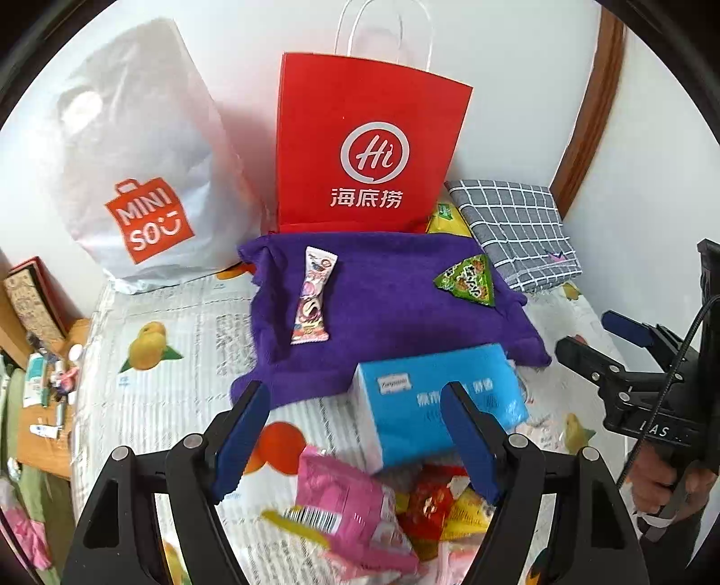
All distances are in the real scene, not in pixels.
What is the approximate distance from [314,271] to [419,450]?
222mm

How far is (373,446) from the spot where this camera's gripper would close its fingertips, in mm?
95

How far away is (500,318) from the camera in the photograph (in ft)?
1.16

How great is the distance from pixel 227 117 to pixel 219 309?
277 millimetres

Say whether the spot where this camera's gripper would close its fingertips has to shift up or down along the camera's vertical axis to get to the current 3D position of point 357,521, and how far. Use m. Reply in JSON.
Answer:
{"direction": "down", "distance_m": 0.092}

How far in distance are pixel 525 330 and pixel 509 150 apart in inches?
16.30

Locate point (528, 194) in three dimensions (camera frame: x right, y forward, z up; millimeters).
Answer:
(380, 481, 259)

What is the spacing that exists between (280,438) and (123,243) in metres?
0.28

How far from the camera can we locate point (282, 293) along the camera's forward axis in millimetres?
321

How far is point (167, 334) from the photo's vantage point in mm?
266

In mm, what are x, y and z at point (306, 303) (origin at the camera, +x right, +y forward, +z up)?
(-53, 300, 9)

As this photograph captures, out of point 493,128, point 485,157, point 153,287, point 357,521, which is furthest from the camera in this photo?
point 485,157

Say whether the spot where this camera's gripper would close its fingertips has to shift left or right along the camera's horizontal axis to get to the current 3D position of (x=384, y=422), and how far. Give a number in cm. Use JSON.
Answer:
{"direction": "right", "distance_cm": 2.2}

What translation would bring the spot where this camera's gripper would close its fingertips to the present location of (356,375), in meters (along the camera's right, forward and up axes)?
(0.002, 0.096, -0.017)

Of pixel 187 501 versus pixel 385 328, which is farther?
pixel 385 328

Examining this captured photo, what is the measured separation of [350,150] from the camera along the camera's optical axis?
0.28 m

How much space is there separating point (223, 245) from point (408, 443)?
0.954 feet

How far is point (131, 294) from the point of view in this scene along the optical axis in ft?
0.95

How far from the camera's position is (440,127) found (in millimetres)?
273

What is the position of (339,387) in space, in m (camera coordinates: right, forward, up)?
(-0.015, 0.250, -0.069)

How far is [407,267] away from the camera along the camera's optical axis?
39.2 centimetres

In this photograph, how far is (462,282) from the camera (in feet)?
1.15

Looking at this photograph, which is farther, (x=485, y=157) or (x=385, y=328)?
(x=485, y=157)

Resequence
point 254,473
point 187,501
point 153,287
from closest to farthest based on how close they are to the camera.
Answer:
point 187,501, point 254,473, point 153,287

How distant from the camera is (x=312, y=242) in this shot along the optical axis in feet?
1.18

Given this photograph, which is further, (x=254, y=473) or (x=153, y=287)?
(x=153, y=287)
